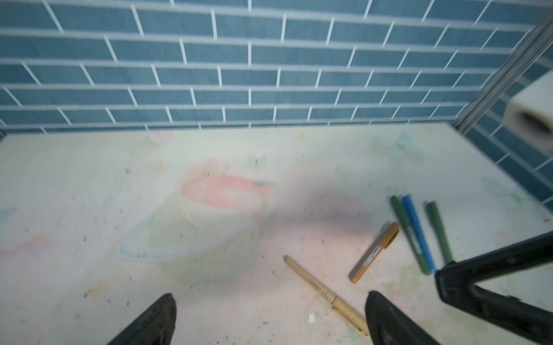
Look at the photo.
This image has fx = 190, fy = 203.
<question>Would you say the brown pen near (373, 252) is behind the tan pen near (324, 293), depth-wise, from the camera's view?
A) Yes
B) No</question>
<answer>A)</answer>
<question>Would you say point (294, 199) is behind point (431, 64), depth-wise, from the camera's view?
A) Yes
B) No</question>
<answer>B)</answer>
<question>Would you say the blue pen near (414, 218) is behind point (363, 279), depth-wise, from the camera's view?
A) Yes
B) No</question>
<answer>A)</answer>
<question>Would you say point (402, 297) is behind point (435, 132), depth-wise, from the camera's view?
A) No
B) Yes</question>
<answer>A)</answer>
